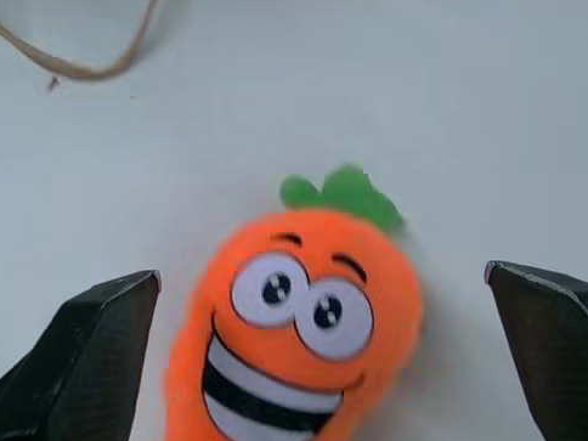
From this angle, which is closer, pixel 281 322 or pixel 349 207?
pixel 281 322

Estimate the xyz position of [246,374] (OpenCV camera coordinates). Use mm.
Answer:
(-12, 39, 120)

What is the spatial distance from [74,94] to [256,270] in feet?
0.370

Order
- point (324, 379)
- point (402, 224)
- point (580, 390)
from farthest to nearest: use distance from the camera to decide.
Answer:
point (402, 224) > point (324, 379) > point (580, 390)

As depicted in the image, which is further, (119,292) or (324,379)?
(324,379)

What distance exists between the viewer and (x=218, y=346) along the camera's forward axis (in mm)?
123

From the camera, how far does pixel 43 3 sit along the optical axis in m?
0.194

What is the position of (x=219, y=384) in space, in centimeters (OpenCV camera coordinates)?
(-1.9, 4.2, 12.0)

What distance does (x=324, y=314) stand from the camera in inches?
4.89

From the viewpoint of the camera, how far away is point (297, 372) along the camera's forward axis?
4.73 inches

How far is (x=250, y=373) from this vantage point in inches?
4.72

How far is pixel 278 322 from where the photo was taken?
4.82 inches

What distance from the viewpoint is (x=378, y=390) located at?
12.9 cm

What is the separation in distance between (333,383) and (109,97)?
137 mm

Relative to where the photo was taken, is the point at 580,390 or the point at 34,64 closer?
the point at 580,390

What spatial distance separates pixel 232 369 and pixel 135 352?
4.0 cm

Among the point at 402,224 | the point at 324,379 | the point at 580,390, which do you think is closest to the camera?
the point at 580,390

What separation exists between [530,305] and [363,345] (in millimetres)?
48

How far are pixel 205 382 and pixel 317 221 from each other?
54 mm

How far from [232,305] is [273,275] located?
0.013 m

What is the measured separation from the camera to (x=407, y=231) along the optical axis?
0.166 metres

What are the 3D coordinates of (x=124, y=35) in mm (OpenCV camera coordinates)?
(-69, -75, 194)

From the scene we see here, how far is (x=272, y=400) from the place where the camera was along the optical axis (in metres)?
0.119
